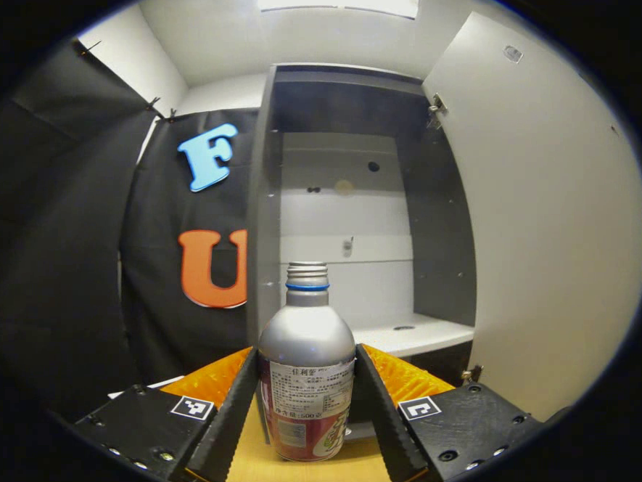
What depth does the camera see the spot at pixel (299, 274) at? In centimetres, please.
12.0
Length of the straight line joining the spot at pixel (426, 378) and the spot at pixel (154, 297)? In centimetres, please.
82.8
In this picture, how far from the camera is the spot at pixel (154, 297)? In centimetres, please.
61.9
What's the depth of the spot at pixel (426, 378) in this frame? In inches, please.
3.4
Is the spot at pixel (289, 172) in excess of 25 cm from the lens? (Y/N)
Y
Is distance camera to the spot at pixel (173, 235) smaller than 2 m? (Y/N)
Y
